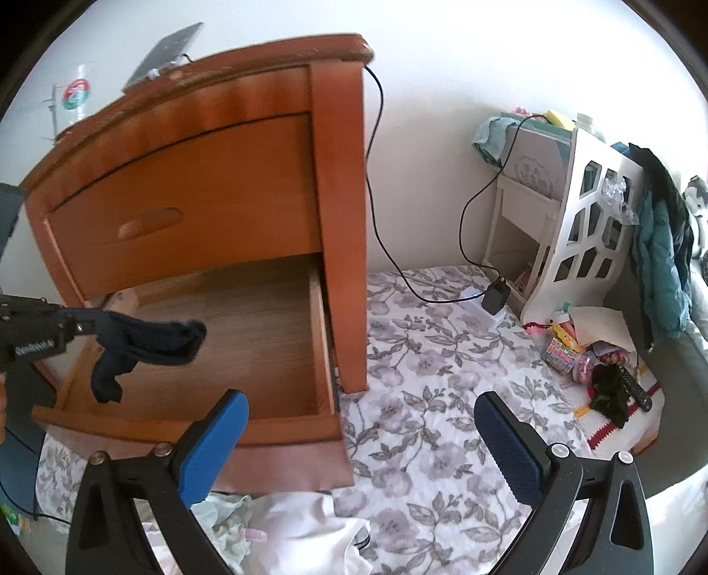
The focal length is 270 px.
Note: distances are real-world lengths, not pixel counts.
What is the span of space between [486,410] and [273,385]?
236mm

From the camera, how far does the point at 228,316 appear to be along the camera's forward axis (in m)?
0.361

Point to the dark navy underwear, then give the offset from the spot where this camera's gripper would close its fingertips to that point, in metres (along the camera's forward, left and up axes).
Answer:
[153,340], offset (0.048, 0.169, 0.013)

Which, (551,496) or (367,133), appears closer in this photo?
(551,496)

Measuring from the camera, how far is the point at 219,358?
30.6cm

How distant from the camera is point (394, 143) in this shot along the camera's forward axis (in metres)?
0.529

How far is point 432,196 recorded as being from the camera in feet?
2.037

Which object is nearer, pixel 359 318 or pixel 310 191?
pixel 310 191

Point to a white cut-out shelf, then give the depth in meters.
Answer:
[579,221], 0.415 meters

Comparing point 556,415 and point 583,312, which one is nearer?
point 556,415

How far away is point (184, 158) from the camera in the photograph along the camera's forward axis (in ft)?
0.616

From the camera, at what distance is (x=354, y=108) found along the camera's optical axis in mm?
185

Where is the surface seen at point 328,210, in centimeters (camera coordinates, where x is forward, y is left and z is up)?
(24.8, 2.9, 9.7)

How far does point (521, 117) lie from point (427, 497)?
2.469 ft

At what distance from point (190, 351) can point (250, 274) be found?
0.757 feet

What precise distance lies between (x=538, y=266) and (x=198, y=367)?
69.5 cm

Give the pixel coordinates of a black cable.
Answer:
[378,236]

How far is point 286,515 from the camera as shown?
26.4 centimetres

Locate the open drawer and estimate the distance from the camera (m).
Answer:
(229,335), 0.334 m

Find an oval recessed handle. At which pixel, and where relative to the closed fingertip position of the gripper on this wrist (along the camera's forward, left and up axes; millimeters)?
[150, 223], offset (90, 225, 132)

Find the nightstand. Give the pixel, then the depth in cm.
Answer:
[213,155], 19.4 cm

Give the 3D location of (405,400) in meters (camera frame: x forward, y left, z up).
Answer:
(0.440, -0.081, -0.151)

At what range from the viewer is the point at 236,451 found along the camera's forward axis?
0.143 metres
